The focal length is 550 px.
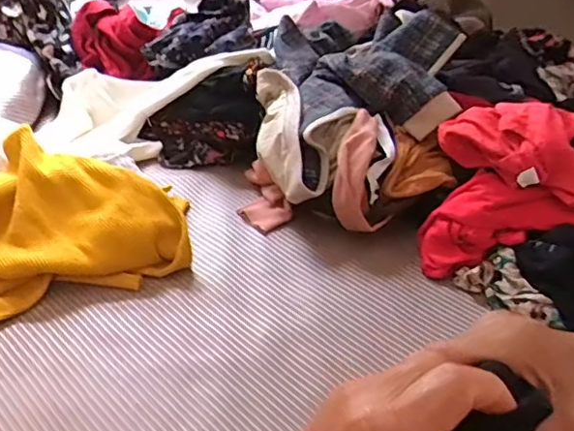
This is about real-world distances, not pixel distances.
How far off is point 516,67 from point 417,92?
32.0cm

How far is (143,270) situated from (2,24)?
796 millimetres

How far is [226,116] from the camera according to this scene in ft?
3.40

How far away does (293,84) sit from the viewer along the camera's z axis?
101.1 centimetres

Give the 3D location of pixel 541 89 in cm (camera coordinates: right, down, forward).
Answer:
(49.3, -24.2, 113.2)

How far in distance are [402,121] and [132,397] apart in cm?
61.5

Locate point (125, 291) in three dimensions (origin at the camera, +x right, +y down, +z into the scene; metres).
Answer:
(-0.243, 0.113, 0.814)

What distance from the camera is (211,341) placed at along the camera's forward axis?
2.653 ft

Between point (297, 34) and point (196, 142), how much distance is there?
0.29 meters

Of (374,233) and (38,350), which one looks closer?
(38,350)

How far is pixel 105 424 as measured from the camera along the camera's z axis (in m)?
0.74

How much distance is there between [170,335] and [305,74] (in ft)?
1.80

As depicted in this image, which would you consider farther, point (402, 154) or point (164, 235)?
point (402, 154)

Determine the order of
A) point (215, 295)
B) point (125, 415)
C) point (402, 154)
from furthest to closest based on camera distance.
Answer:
point (402, 154)
point (215, 295)
point (125, 415)

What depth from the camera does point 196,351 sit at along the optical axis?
2.634 ft

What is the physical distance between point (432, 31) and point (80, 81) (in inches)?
26.97

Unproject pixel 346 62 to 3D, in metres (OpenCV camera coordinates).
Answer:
(0.100, -0.261, 0.984)

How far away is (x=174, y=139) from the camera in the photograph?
110.0 centimetres

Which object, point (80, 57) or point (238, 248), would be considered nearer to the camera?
point (238, 248)

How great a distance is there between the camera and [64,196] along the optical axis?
84.2 cm

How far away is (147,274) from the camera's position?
2.737 ft

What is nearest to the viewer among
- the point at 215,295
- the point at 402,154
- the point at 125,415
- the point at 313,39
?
the point at 125,415

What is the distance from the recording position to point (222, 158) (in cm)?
107.7
